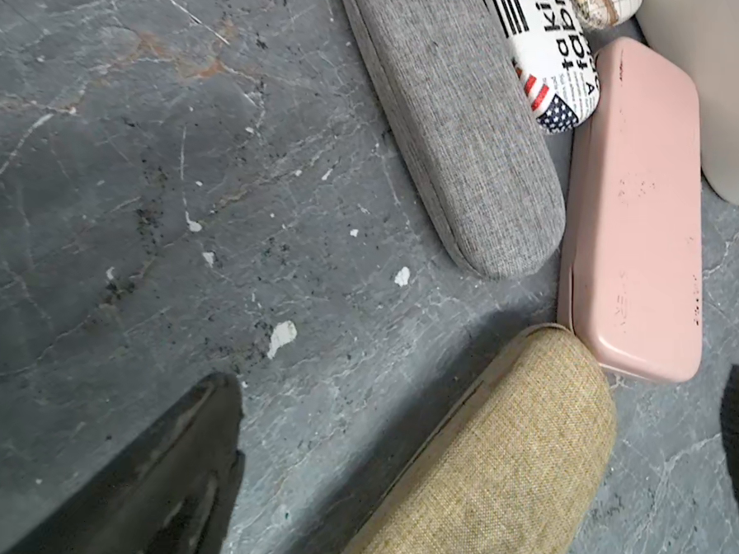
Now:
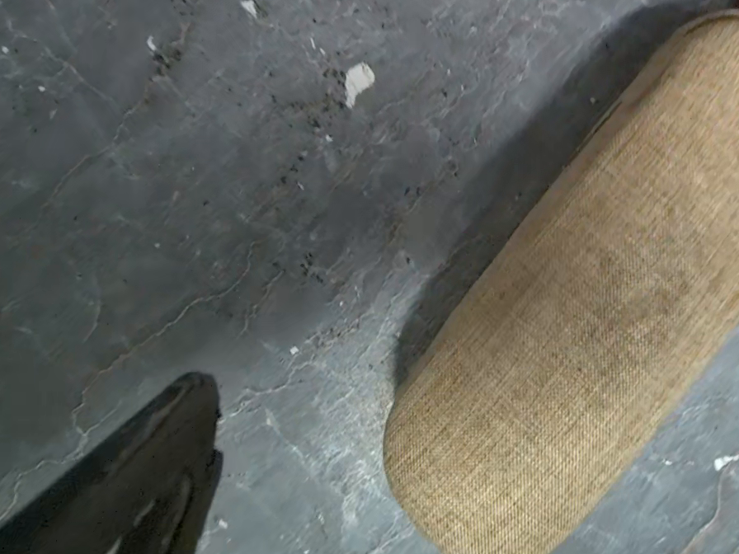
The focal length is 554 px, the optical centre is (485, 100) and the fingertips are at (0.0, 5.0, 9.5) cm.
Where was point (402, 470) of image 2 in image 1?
out of view
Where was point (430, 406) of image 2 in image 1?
out of view
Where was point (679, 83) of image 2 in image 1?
[525, 371]
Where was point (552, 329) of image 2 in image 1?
out of view
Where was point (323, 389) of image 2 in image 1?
out of view
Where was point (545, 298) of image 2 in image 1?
[420, 546]
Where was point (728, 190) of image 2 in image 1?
[552, 458]
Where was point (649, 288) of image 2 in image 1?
[497, 539]
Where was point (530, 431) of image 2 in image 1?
out of view
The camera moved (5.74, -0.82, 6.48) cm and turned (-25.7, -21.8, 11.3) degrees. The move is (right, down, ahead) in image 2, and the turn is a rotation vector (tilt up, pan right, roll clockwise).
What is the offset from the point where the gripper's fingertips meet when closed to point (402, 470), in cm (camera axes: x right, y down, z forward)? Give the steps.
Match in image 1: out of view, so can't triangulate
Depth by eye ≈ 14.7 cm
Right of the camera ≈ -2.2 cm
Down from the camera ≈ 9.2 cm
Offset = (right, down, depth) − fingertips = (-2.2, 9.2, 14.7) − (0.0, 5.0, 9.5) = (-2.2, 4.2, 5.2) cm
Between the fingers? no
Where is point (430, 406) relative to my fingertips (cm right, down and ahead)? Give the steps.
Match in image 1: out of view, so can't triangulate
Depth by eye ≈ 14.5 cm
Right of the camera ≈ -1.5 cm
Down from the camera ≈ 7.5 cm
Offset = (right, down, depth) − fingertips = (-1.5, 7.5, 14.5) − (0.0, 5.0, 9.5) = (-1.5, 2.5, 5.0) cm
Between the fingers? no
